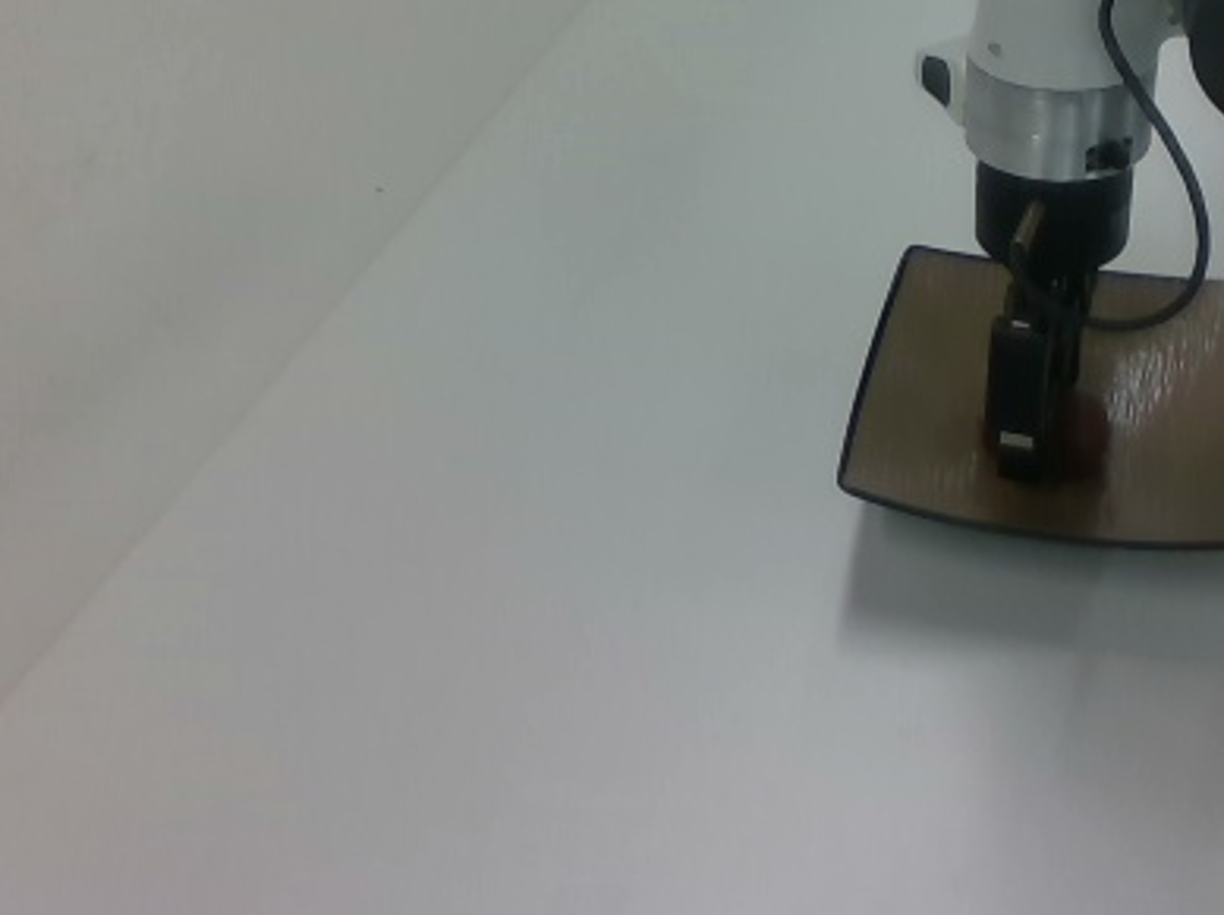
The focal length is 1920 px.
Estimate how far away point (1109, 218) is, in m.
0.896
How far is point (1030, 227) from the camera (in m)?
0.897
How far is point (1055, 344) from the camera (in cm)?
93.7
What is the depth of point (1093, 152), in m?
0.865
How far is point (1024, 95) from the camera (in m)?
0.856
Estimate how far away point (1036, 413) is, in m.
0.904
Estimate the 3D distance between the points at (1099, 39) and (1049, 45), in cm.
2.2
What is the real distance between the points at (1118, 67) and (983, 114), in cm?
6.7
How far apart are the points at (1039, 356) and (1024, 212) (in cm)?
6.8
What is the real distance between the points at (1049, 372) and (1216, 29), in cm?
22.7
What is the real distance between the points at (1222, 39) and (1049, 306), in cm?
19.3
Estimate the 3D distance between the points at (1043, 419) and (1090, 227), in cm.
10.0
